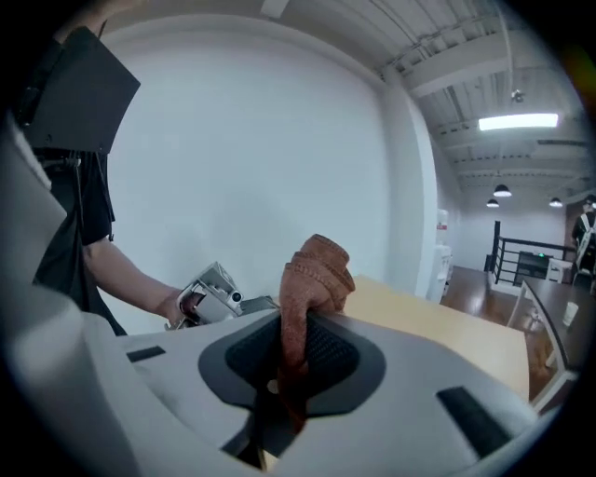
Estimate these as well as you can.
> distance the point at (x=175, y=275) and the point at (x=367, y=236)
[A] 122.6 centimeters
[B] 74.5 centimeters
A
> Checking: how far is the point at (x=367, y=236) from my camera right now?
[A] 266.4 centimeters
[B] 432.6 centimeters
[C] 101.0 centimeters
[D] 164.0 centimeters
C
> Quick one: depth of the point at (x=175, y=275)?
[A] 30.4 centimeters
[B] 10.0 centimeters
[C] 17.4 centimeters
[D] 53.2 centimeters
D
